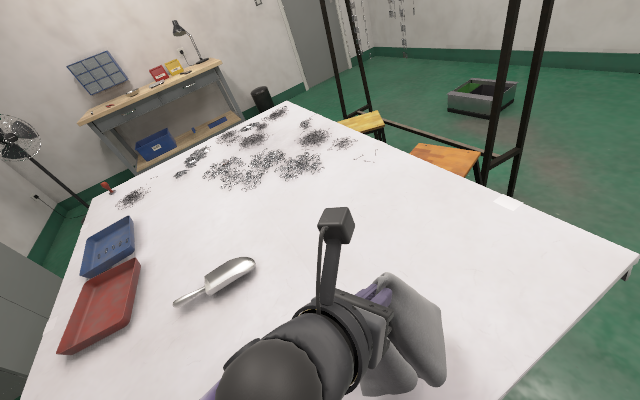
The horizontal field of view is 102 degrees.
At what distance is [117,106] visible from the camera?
2550 mm

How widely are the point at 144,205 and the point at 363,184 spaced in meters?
0.983

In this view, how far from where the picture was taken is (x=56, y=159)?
9.894ft

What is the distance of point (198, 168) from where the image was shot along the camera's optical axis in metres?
1.291

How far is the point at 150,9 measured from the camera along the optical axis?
9.286ft

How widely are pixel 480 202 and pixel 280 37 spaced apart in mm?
3802

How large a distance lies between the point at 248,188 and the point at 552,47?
121.92 inches

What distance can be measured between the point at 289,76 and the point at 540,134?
10.403 feet

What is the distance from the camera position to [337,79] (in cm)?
194.8

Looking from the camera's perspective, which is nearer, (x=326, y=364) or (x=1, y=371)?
(x=326, y=364)

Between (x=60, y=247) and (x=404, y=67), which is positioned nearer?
(x=60, y=247)

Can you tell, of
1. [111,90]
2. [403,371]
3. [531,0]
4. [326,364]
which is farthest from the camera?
[111,90]

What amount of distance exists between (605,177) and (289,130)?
175.5 centimetres

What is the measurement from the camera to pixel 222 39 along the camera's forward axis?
326.8cm

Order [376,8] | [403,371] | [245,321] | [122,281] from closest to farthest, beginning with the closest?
[403,371] → [245,321] → [122,281] → [376,8]

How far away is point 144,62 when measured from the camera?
9.860 ft

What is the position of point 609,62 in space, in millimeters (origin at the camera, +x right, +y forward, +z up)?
(2368, 2135, 1125)

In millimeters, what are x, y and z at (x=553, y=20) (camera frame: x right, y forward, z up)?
(2054, 2296, 1579)

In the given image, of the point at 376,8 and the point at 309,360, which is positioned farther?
the point at 376,8

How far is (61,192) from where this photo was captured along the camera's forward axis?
3.178 meters

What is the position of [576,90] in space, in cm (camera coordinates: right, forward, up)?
(206.7, 210.3, 88.2)

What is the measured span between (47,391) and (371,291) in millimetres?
836

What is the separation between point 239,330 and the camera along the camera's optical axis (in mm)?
583
